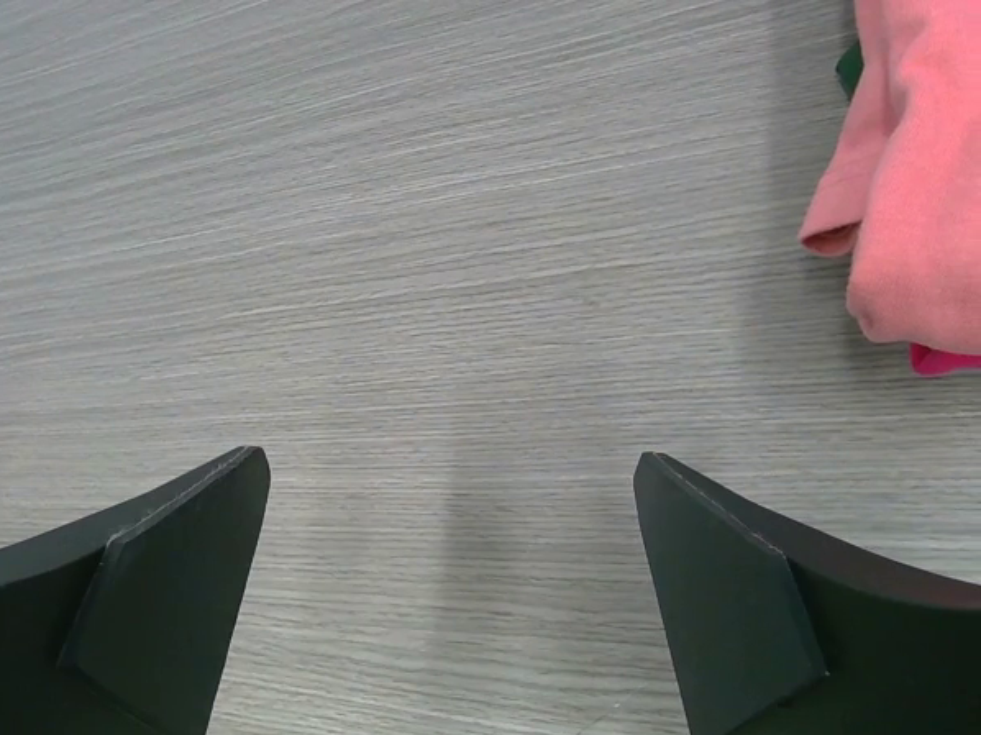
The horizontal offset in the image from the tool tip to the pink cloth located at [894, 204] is 97 mm to the right.
